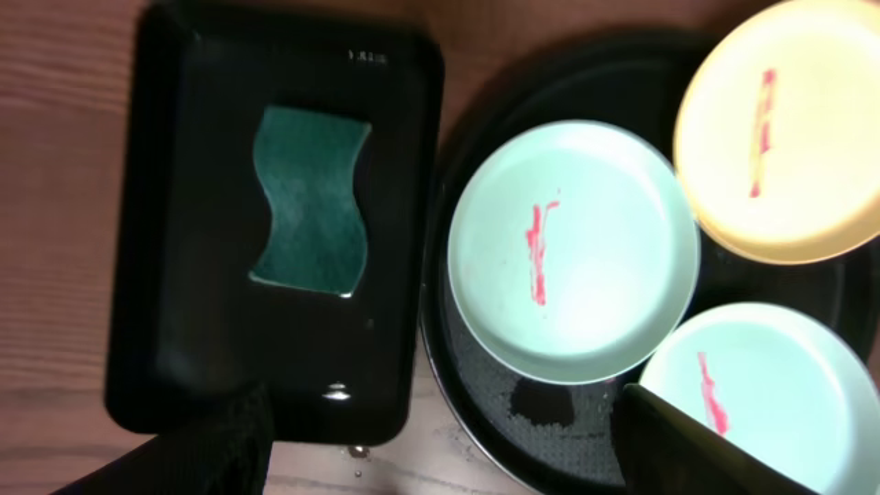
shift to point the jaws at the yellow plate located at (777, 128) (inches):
right by 9.8, then up by 0.3
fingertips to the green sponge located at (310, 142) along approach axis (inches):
8.5
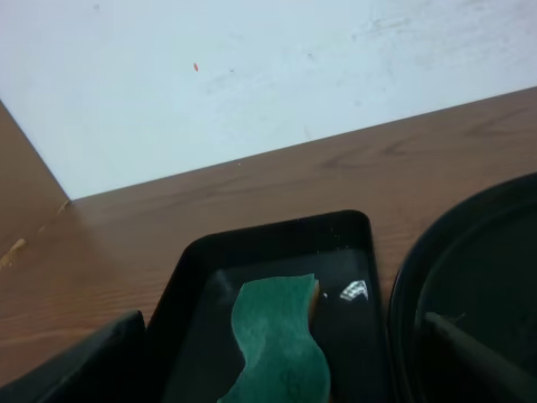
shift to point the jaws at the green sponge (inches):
right by 0.1, then down by 5.1
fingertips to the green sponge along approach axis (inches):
3.5
